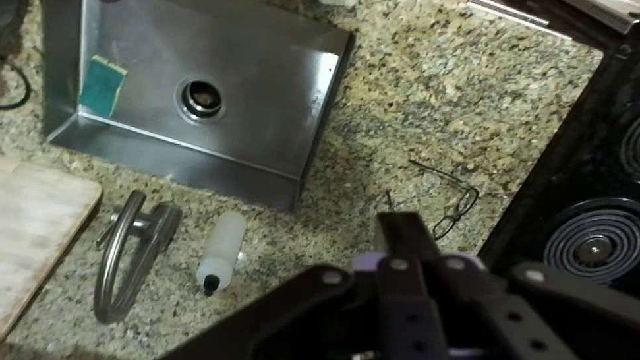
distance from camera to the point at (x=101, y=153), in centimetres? It's 97.5 centimetres away.
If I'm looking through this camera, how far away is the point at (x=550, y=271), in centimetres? Depth: 12.2 centimetres.
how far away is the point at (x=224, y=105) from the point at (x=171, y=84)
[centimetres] They're about 11.7 centimetres apart.
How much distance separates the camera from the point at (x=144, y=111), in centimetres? The point at (x=144, y=111) sits about 104.8 centimetres away.
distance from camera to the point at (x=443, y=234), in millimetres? Depth: 997 millimetres.
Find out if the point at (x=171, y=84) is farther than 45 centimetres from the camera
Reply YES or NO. YES
